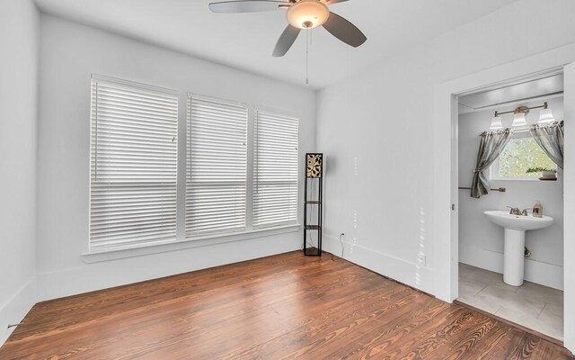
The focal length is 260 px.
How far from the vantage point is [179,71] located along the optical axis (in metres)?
3.13

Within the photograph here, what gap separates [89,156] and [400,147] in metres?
3.40

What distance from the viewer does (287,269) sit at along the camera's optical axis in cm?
339

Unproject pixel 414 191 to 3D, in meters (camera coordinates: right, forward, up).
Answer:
(1.44, 2.93, -0.13)

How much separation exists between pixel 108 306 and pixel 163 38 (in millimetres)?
2754

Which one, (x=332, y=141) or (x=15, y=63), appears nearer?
(x=15, y=63)

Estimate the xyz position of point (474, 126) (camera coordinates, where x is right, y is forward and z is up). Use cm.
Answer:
(263, 363, 75)

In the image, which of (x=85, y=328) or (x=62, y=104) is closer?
(x=85, y=328)

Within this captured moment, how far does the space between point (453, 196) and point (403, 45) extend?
1.73 meters

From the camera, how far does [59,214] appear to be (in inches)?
99.3

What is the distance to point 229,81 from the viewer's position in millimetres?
3516

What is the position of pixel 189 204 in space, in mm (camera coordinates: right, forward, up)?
(-1231, 3232, -309)

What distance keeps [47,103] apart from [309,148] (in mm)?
3264

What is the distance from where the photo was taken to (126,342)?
189 centimetres

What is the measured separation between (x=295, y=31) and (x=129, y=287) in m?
2.99

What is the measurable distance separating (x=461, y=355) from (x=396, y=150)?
2.07 m

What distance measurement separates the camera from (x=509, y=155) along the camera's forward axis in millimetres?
3348

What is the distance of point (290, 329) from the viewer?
2076mm

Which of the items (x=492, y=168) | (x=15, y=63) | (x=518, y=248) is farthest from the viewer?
(x=492, y=168)

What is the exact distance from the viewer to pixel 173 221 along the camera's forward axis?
10.3 feet

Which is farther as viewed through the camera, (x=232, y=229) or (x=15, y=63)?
(x=232, y=229)

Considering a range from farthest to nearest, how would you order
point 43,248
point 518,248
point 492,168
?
point 492,168, point 518,248, point 43,248

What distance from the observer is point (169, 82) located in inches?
121
